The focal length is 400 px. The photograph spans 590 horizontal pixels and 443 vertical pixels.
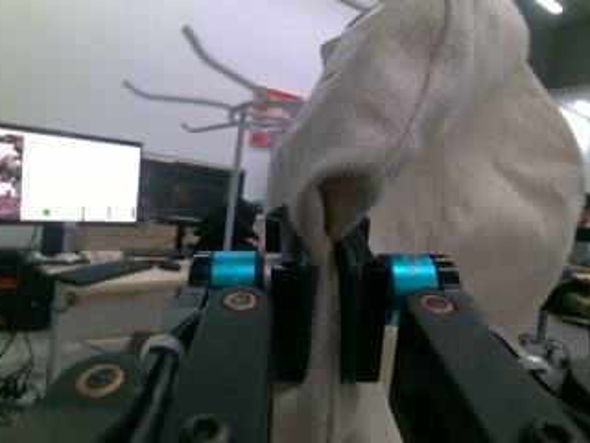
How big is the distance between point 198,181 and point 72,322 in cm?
84.9

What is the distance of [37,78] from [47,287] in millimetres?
1369

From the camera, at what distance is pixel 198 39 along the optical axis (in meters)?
3.081

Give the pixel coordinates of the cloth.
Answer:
[456,155]

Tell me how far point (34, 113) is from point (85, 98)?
34.2 centimetres

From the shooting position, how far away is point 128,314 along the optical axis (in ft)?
5.936

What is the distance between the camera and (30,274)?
2322 millimetres

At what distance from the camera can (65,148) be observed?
1509 mm

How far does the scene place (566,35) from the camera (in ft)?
17.487

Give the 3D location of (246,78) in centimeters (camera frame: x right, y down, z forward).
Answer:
(-41.1, -119.2, 331.9)

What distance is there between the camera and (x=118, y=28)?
2770 millimetres

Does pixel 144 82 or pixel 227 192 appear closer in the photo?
pixel 227 192

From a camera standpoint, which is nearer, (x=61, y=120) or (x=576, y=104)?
(x=61, y=120)

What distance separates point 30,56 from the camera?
2.508m

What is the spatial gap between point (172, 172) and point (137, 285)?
0.702 meters

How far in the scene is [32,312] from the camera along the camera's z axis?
2340 millimetres

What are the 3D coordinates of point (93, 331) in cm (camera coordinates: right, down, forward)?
(-87.0, 47.3, 167.5)

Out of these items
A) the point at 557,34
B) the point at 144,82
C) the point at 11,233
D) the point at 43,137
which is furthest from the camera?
the point at 557,34
